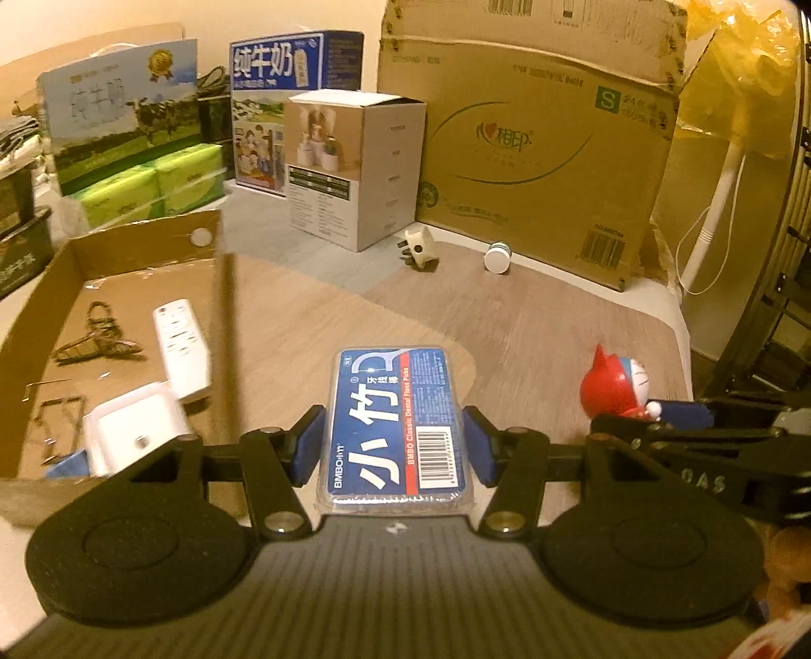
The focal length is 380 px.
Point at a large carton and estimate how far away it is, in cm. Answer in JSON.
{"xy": [545, 154], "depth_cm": 40.0}
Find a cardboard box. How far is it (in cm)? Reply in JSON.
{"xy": [353, 147], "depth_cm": 37.9}
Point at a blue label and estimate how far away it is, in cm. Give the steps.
Location: (395, 433)
Opposite edges: (332, 422), (456, 421)
Apparent span = √((456 - 332)² + (422 - 421)²) = 124 px
Physical span ≈ 4.5 cm
Distance = focal length × physical span / apparent span = 380 × 4.5 / 124 = 13.8 cm
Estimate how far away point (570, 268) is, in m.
0.46
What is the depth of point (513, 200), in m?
0.45
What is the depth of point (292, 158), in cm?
43.8
